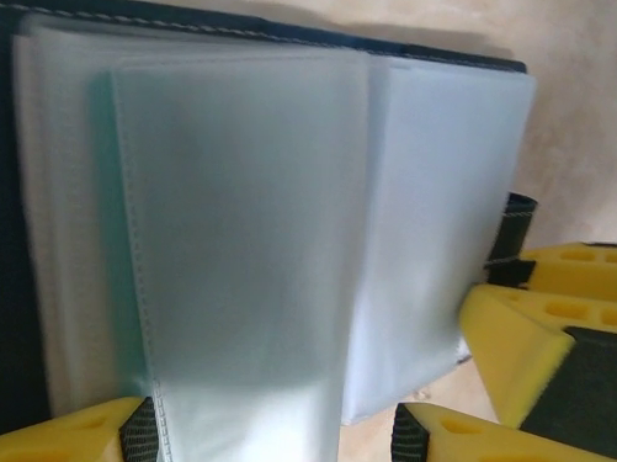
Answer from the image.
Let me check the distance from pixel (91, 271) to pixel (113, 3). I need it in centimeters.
around 4.4 cm
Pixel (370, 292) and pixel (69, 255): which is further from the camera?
pixel (370, 292)
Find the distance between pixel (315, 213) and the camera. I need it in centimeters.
around 9.3 cm
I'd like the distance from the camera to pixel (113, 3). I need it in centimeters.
around 7.8 cm
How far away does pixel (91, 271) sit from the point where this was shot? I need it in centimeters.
around 7.7 cm
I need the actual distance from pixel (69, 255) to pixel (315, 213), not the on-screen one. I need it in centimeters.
around 4.4 cm
